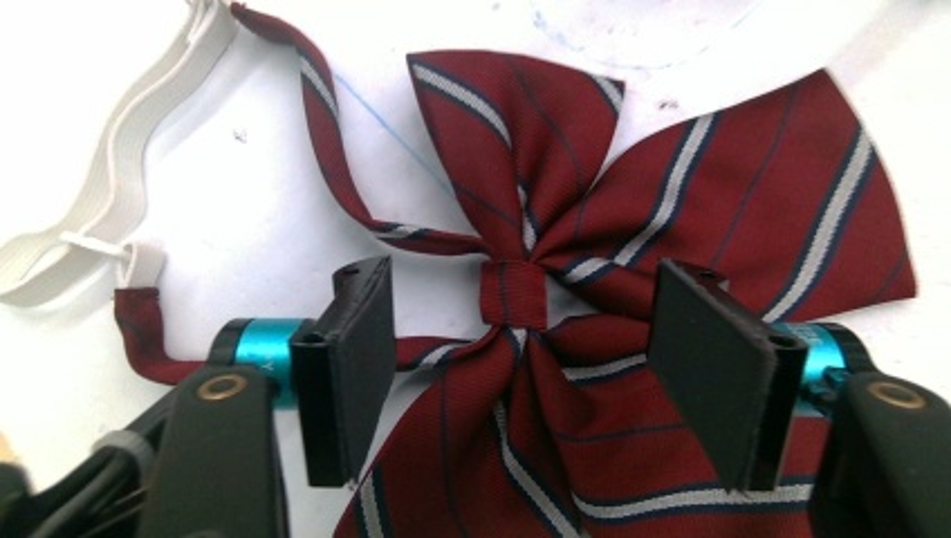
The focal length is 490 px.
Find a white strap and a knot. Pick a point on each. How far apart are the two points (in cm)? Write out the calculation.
White strap: at (50, 258), depth: about 13.4 cm
Knot: at (512, 297), depth: about 11.4 cm
Difference in the image plane: about 12.7 cm
Depth difference = 13.4 - 11.4 = 2.0 cm
Distance = sqrt(difference in the image plane^2 + depth difference^2) = sqrt(12.7^2 + 2.0^2) = 12.9 cm
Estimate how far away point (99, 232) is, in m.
0.137
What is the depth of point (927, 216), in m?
0.127
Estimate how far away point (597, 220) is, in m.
0.120
